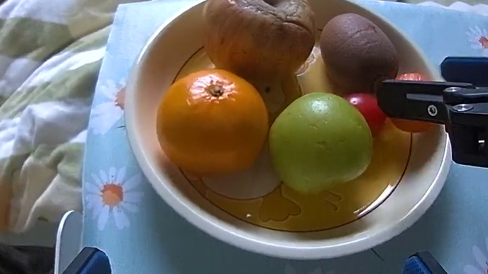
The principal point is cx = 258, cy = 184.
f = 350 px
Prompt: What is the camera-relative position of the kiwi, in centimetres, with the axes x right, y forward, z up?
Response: 6.4, 20.7, 6.3

